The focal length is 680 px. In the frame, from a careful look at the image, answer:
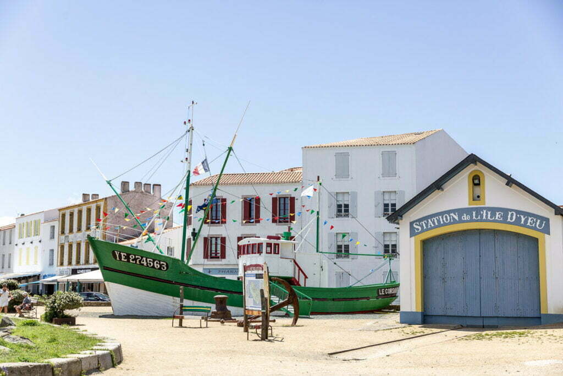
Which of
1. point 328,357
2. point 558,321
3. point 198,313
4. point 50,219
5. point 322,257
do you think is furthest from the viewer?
point 50,219

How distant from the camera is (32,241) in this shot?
65875mm

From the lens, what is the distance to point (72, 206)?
59062mm

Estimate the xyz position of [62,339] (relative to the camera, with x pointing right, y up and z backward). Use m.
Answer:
(-4.33, -3.01, -13.50)

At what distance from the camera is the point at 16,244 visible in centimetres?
6994

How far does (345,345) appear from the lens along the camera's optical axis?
16.3 m

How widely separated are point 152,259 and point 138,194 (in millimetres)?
27848

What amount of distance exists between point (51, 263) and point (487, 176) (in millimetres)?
50459

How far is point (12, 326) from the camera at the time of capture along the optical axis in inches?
593

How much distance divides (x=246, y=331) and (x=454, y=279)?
664 centimetres

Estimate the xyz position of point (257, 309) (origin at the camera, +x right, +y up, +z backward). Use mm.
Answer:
(-739, -3655, -20578)

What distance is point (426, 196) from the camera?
848 inches

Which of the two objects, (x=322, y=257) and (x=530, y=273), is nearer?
(x=530, y=273)

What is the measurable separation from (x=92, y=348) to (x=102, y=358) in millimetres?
906

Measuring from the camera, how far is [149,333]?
19641 millimetres

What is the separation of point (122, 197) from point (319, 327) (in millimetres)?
35610

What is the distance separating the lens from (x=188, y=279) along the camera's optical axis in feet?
98.5

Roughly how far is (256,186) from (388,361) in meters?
34.9

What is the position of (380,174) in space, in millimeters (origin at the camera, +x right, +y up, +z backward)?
(6412, 893, -44250)

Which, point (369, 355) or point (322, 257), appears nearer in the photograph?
point (369, 355)

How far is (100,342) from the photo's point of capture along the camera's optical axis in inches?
527

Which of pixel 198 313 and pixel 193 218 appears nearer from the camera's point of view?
pixel 198 313

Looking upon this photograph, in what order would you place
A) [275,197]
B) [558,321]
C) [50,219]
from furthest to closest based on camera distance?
[50,219]
[275,197]
[558,321]
